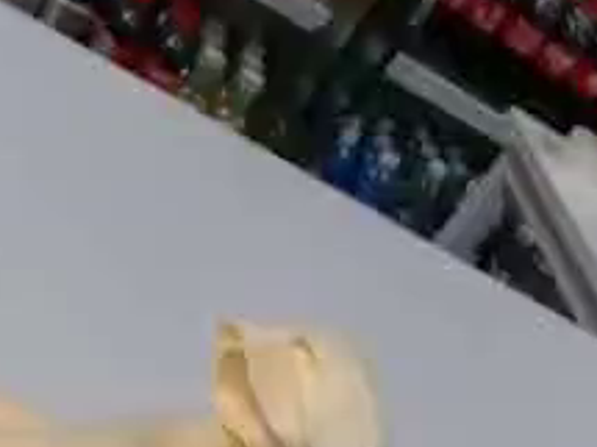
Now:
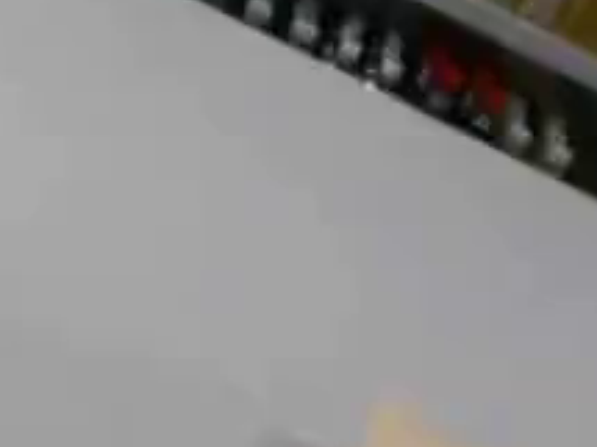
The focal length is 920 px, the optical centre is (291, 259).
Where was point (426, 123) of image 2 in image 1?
[1, 11]
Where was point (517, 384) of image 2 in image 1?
out of view
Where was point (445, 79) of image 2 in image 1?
out of view
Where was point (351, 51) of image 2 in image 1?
out of view
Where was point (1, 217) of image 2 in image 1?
out of view
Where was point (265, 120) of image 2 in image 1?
out of view
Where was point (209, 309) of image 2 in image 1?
out of view
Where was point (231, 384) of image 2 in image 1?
out of view
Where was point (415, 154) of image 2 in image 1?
out of view
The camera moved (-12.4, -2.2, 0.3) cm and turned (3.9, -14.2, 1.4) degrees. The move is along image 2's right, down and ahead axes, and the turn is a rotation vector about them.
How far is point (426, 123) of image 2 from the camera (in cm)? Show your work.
Match in image 1: (1, 11)
Lens distortion: small
With the camera's turn undone = (1, 11) rotated by (-3.9, 14.2, -1.4) degrees = (236, 91)
Disparity in x = 236 - 426 = -190 px
Pixels from centre = 236 - 291 = -55 px
Depth = (focal length · move right - pixels from centre · move ahead) / disparity = (920 · (-12.4) - (-55) · 0.3) / (-190) = (-11408 - (-16.5)) / (-190) = -11391.5 / (-190) = 60.0 cm
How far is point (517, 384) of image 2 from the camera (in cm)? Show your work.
Match in image 1: out of view, so can't triangulate
Depth by eye ≈ 39.4 cm
